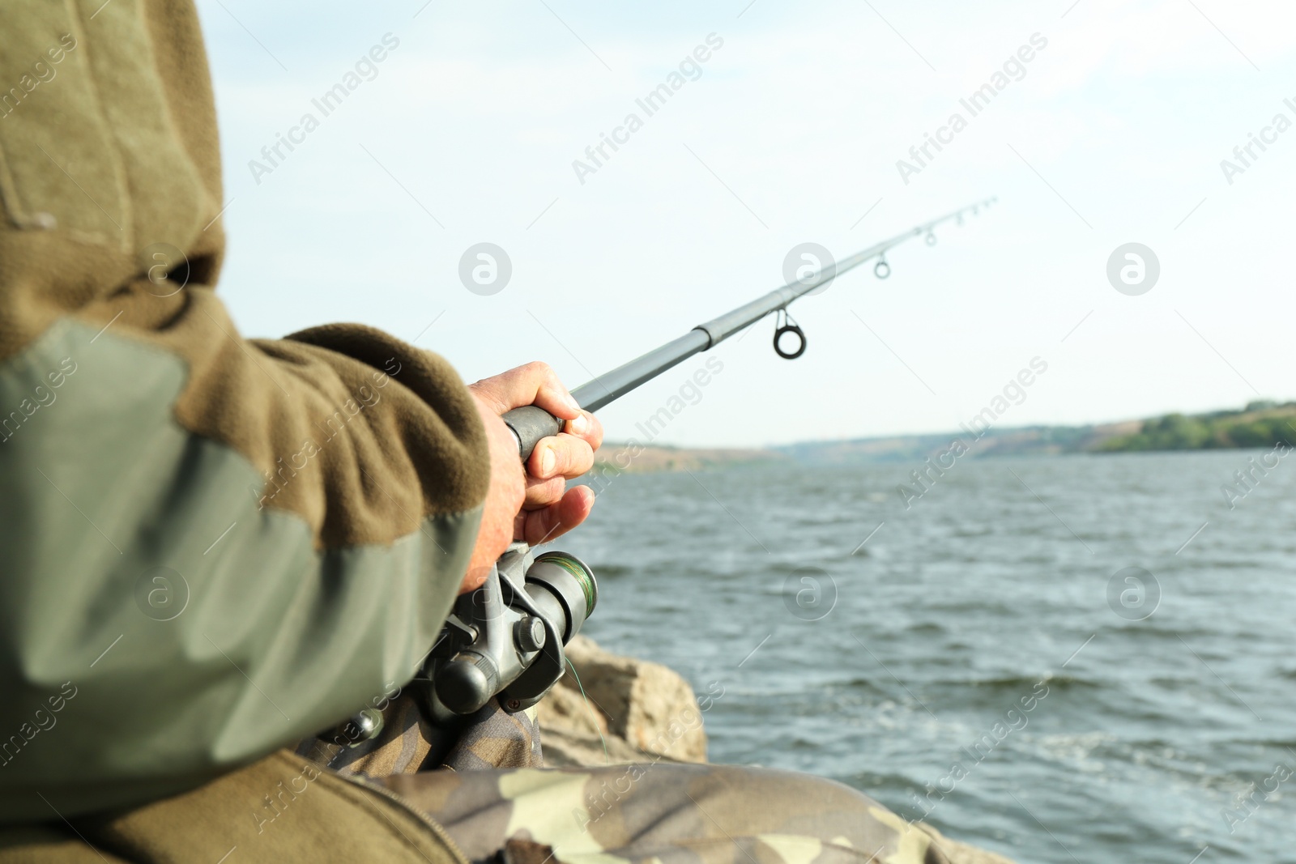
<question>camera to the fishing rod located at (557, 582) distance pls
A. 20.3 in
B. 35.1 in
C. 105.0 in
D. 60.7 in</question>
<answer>D. 60.7 in</answer>
